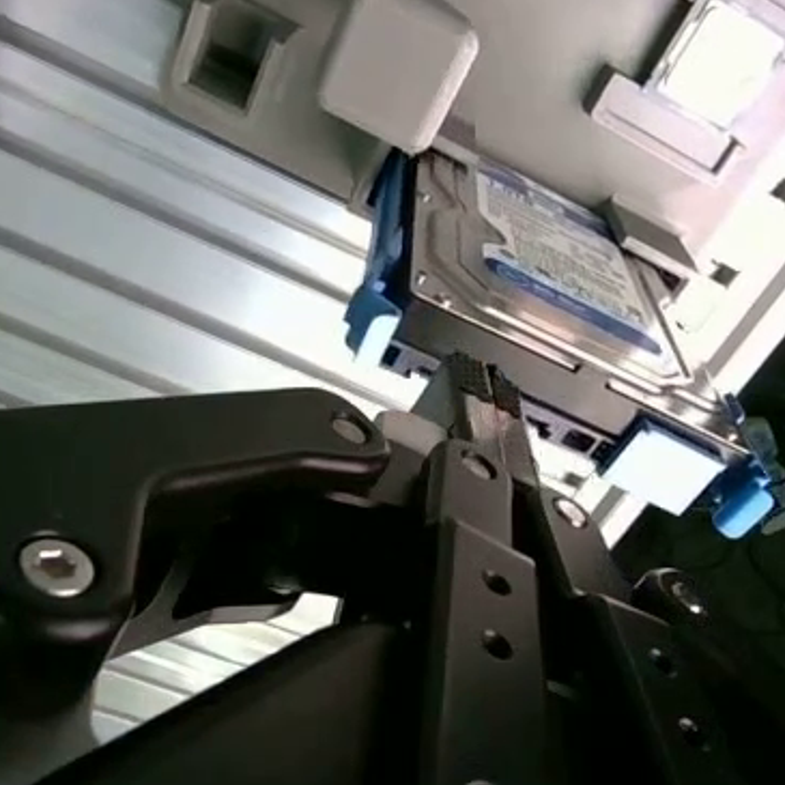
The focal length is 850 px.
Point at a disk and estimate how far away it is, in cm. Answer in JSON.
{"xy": [538, 269], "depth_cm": 24.5}
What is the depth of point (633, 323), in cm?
25.1
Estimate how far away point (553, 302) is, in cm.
23.1
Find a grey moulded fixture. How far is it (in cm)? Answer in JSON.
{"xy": [401, 54], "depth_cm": 17.7}
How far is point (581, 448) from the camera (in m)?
0.223
